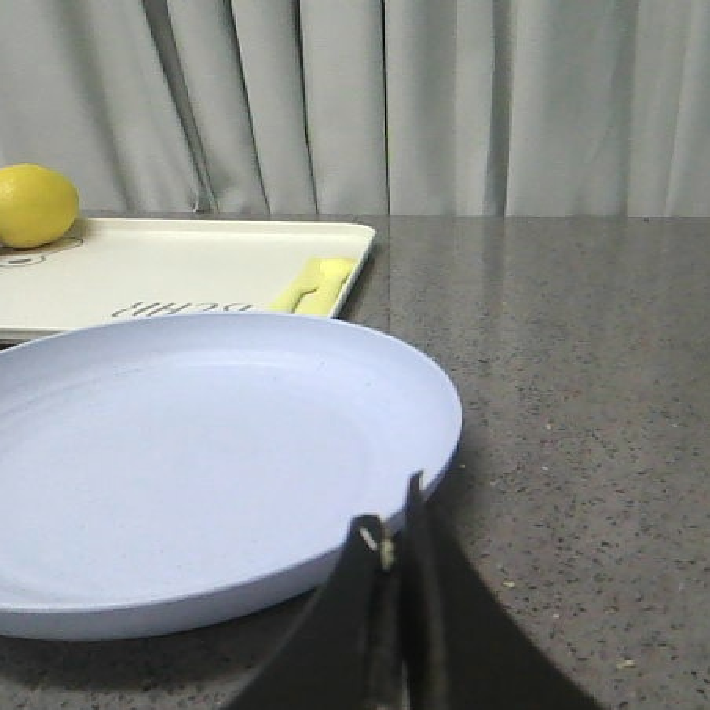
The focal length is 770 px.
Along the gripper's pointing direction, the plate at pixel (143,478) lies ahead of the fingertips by 180 millimetres.
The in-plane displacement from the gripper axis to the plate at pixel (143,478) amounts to 102 millimetres left and 85 millimetres down.
